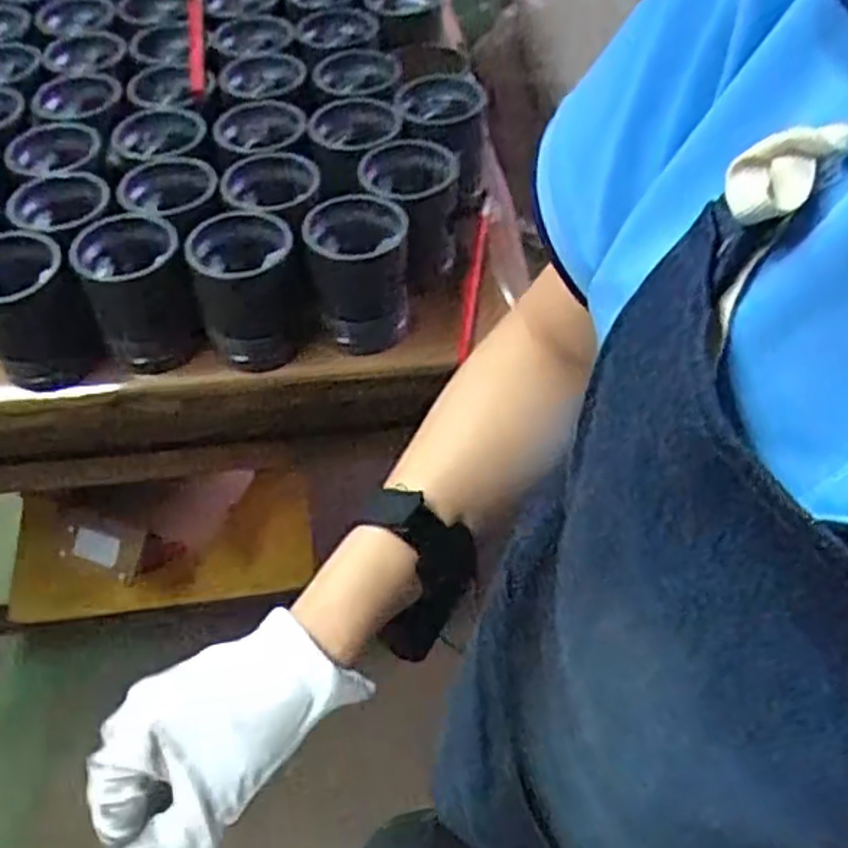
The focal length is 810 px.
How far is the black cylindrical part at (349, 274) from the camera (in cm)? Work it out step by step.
Opposite edges: (354, 193), (359, 355)
Real size ≈ 14.9 cm
Apparent size = √((359 − 354)² + (355 − 193)²) = 162 px
Depth = focal length × real size / apparent size = 810 × 14.9 / 162 = 74.5 cm
